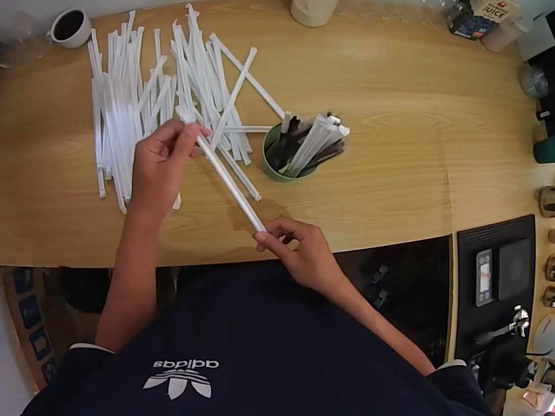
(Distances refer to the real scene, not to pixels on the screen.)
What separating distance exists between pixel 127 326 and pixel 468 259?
2.134ft

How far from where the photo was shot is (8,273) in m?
0.589

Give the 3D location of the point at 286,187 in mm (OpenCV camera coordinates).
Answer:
(16, -37, 573)

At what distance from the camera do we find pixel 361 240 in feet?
1.946

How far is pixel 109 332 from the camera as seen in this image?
340mm

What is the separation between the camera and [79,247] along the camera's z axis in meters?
0.528

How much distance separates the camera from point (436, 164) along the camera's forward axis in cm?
59.9

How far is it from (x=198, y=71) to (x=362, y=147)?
1.154 feet

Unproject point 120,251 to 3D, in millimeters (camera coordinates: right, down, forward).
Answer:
(-195, 57, 355)

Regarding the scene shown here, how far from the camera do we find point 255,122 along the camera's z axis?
55.8 centimetres

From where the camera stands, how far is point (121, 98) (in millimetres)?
511

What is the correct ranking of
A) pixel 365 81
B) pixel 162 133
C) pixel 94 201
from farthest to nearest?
pixel 365 81, pixel 94 201, pixel 162 133

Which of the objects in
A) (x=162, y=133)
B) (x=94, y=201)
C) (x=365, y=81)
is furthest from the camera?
(x=365, y=81)

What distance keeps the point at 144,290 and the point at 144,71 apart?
42.0cm

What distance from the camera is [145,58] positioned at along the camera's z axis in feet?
1.762

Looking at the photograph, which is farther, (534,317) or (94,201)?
(534,317)

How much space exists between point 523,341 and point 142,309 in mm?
908

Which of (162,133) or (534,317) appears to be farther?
(534,317)

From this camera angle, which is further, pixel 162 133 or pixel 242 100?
pixel 242 100

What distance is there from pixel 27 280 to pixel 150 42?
72.8 cm

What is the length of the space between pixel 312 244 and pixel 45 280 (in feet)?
2.798

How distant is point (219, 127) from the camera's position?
1.772ft

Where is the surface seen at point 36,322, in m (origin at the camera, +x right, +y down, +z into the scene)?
(-0.709, 0.358, 0.684)
